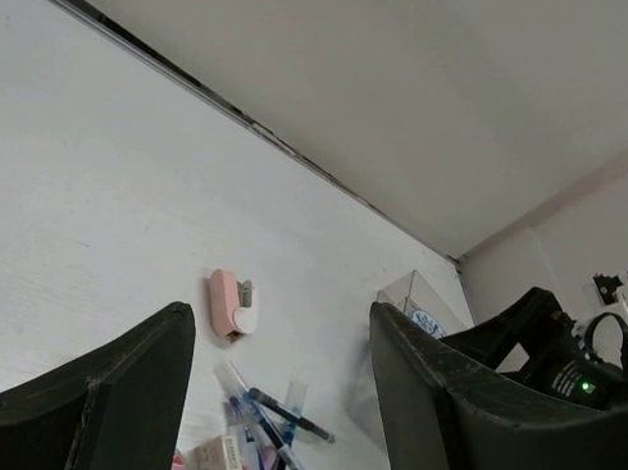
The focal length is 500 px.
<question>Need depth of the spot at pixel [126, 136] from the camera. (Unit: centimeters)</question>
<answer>The spot at pixel [126, 136] has a depth from the camera of 48 cm.</answer>
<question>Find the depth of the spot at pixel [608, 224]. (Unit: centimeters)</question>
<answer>In this image, the depth of the spot at pixel [608, 224] is roughly 87 cm.</answer>
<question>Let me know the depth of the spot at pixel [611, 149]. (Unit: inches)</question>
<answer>From the viewpoint of this photo, the spot at pixel [611, 149] is 34 in away.</answer>
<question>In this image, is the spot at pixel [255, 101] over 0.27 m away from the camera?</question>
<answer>Yes.</answer>
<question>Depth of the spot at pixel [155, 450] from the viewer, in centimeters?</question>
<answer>Measured from the camera, the spot at pixel [155, 450] is 11 cm away.</answer>
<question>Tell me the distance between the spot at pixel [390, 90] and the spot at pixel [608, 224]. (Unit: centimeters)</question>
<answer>Measured point to point, the spot at pixel [390, 90] and the spot at pixel [608, 224] are 47 cm apart.</answer>
